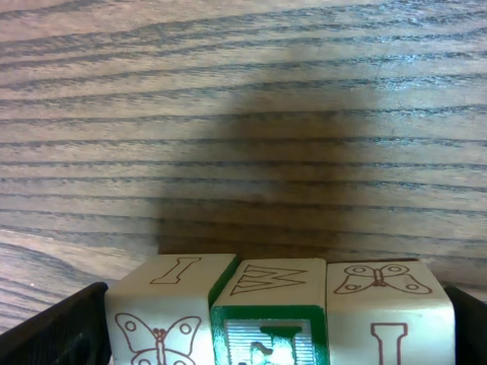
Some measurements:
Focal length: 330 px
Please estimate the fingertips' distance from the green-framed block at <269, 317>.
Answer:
2.1 centimetres
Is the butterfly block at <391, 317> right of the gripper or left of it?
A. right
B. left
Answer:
A. right
